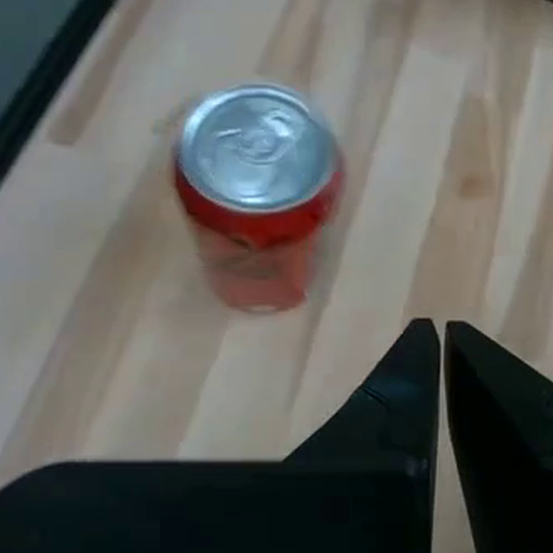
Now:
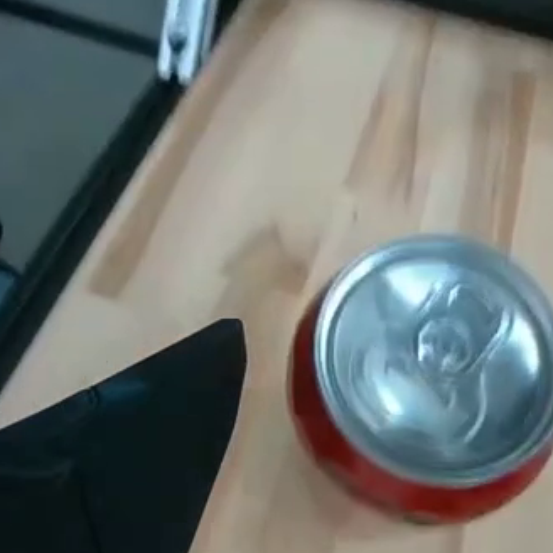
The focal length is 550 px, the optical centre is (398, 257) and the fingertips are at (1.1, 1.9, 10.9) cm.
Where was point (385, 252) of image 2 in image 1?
[235, 96]
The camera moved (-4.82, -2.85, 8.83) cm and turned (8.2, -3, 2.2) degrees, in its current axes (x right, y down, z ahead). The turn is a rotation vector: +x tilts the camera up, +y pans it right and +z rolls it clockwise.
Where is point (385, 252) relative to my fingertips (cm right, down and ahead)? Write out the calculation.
In image 1: (235, 96)
Lens distortion: small
Corrected for the turn = (235, 96) rotated by (-8.2, 3, -2.2) degrees = (266, 186)
Parallax in x = 266 - 385 = -119 px
Pixels from centre = 266 - 398 = -132 px
Depth = (focal length * move right - pixels from centre * move ahead) / parallax = (550 * (-4.82) - (-132) * 8.83) / (-119) = (-2651 - (-1165.56)) / (-119) = -1485.44 / (-119) = 12.5 cm
Right of the camera = (x - centre x) * depth / focal length = (385 - 398) * 12.5 / 550 = -0.3 cm
Down from the camera = (y - centre y) * depth / focal length = (252 - 257) * 12.5 / 550 = -0.1 cm
From the fingertips = (right, down, depth) - fingertips = (-0.3, -0.1, 12.5) - (1.1, 1.9, 10.9) = (-1.4, -2.0, 1.6) cm
Is that point where the fingertips would close? no
